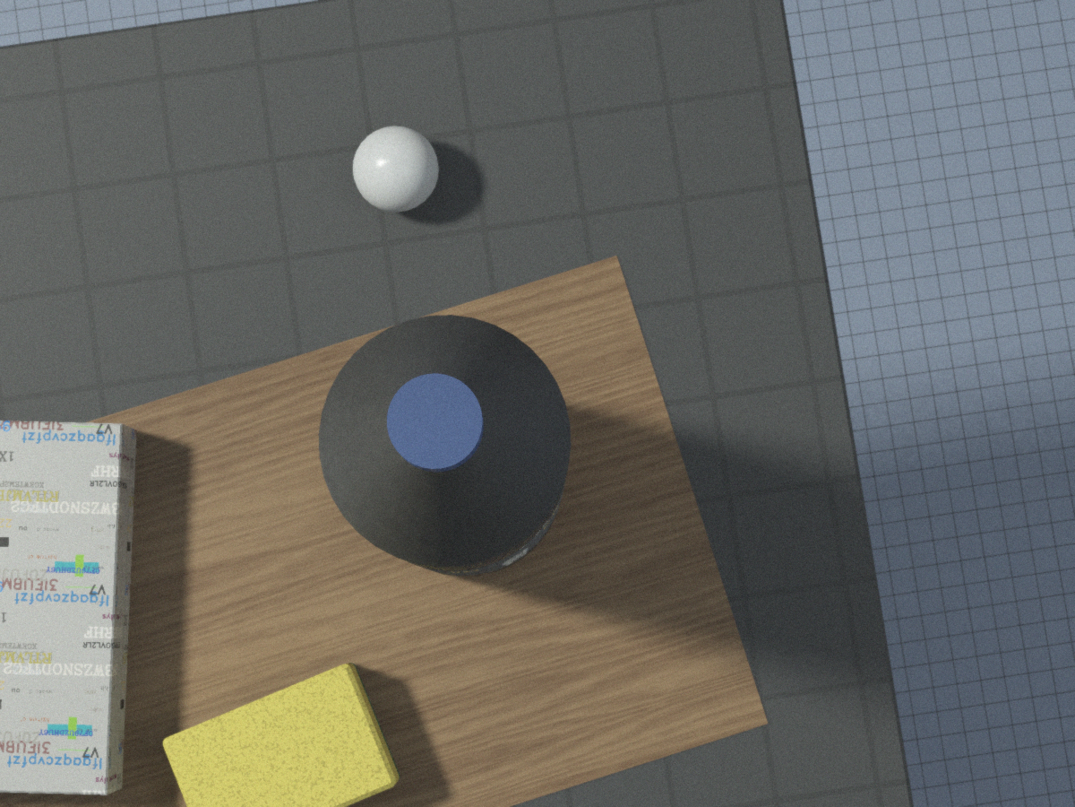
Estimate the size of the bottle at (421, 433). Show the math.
True span ≈ 8.7 cm
Endpoints: (325, 401), (565, 481)
Span in pixels = √((565 - 325)² + (481 - 401)²) = 253 px
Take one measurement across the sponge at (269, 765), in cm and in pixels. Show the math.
True span ≈ 8.9 cm
Endpoints: (185, 800), (377, 721)
Span in pixels = √((377 - 185)² + (800 - 721)²) = 208 px
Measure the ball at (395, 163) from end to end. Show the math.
True span ≈ 3.7 cm
Endpoints: (395, 126), (395, 211)
Span in pixels = 211 - 126 = 85 px
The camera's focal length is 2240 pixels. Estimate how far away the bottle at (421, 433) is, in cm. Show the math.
Distance = focal length · true span / span in pixels = 2240 · 8.7 / 253 = 77.0 cm
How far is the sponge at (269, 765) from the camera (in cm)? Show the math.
Distance = focal length · true span / span in pixels = 2240 · 8.9 / 208 = 95.8 cm
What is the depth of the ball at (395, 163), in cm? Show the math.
Distance = focal length · true span / span in pixels = 2240 · 3.7 / 85 = 97.5 cm
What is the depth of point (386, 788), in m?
0.97
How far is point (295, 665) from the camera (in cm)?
100.4
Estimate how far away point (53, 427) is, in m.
0.98
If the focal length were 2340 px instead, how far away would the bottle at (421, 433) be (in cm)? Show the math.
Distance = focal length · true span / span in pixels = 2340 · 8.7 / 253 = 80.5 cm
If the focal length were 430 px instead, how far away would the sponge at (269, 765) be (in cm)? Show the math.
Distance = focal length · true span / span in pixels = 430 · 8.9 / 208 = 18.4 cm
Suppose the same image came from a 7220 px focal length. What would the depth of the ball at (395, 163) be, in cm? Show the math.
Distance = focal length · true span / span in pixels = 7220 · 3.7 / 85 = 314.3 cm
